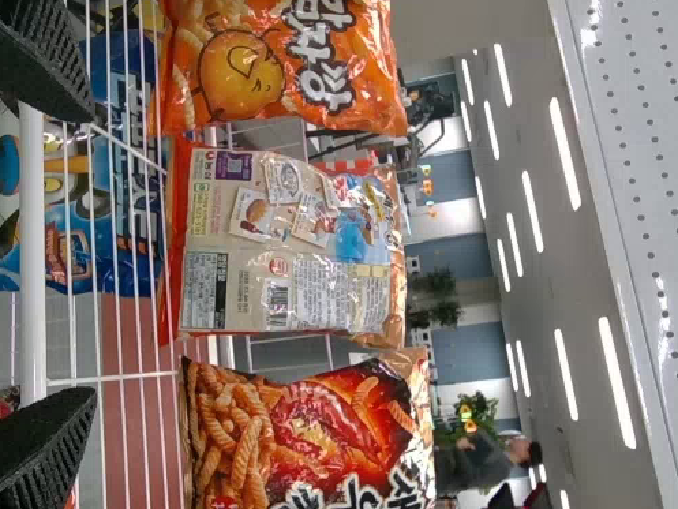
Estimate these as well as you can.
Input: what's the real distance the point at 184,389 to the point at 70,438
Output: Straight line: 29.2 cm.
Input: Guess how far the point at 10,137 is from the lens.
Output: Close to 46.9 cm.
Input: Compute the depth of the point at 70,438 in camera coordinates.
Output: The depth is 12.5 cm.
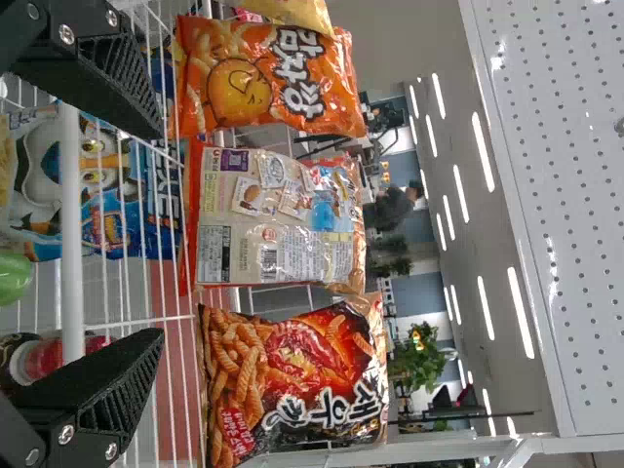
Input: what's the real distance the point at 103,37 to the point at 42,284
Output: Straight line: 54.8 cm.
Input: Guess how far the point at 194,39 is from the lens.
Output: Close to 45.4 cm.
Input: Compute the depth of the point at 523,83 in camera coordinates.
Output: The depth is 44.6 cm.
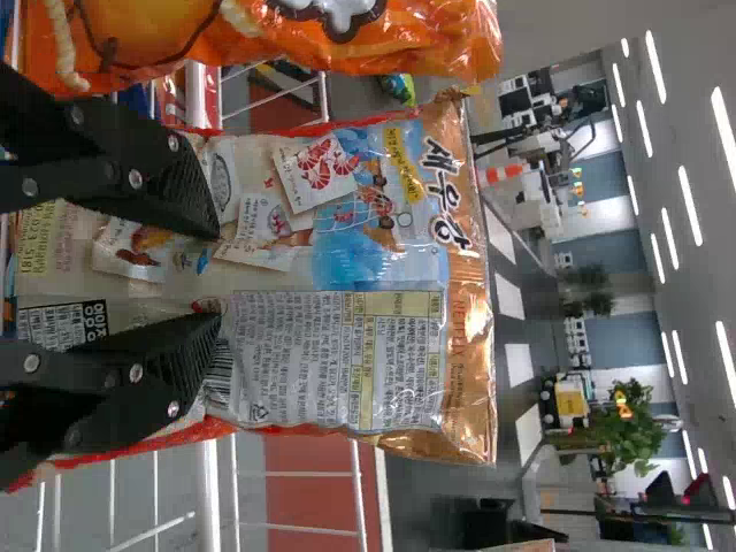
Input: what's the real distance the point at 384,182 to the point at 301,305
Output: Straight line: 5.1 cm.
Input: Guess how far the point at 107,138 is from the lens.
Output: Close to 11.1 cm.
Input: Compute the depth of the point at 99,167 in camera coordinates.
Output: The depth is 10.7 cm.
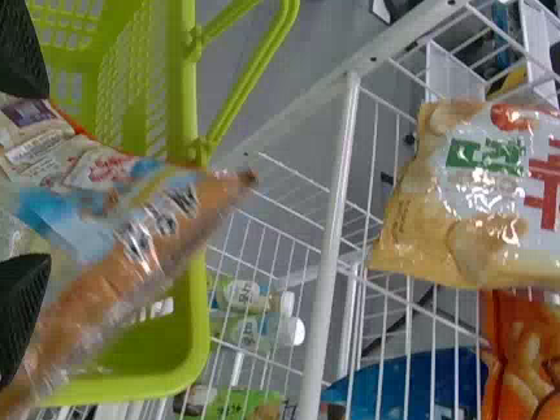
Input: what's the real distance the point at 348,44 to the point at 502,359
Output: Straight line: 203.2 cm.
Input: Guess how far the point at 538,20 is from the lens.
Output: Close to 214.2 cm.
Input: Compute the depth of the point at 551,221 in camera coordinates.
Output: The depth is 34.7 cm.
